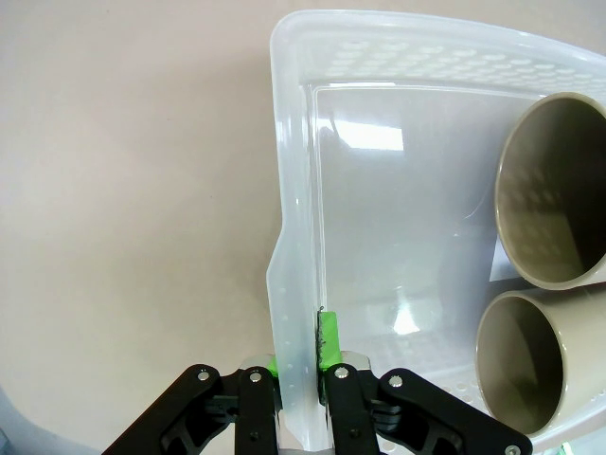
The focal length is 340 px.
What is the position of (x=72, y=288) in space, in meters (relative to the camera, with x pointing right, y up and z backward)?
(-0.188, -0.046, -0.234)

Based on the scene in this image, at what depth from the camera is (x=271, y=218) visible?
7.98 inches

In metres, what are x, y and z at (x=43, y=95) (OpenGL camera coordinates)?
(-0.187, 0.099, -0.182)

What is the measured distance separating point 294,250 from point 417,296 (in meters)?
0.14

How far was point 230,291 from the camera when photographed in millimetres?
222

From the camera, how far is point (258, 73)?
0.574ft

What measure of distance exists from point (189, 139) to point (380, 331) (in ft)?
0.57

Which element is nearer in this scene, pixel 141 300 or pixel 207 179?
pixel 207 179

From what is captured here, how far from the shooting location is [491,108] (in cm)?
17.0

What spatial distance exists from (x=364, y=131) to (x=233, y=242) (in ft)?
0.34

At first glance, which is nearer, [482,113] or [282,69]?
[282,69]

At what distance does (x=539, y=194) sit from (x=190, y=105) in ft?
0.68

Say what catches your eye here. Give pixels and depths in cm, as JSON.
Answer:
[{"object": "wall", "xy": [294, 190], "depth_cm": 10.2}, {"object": "cups", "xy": [530, 364], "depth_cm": 16.8}]

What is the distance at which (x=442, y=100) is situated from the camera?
168mm

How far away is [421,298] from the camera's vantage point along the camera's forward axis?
0.695 ft

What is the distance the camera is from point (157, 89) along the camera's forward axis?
180 mm

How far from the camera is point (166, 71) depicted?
0.579 ft

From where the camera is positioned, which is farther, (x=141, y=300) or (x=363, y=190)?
(x=141, y=300)
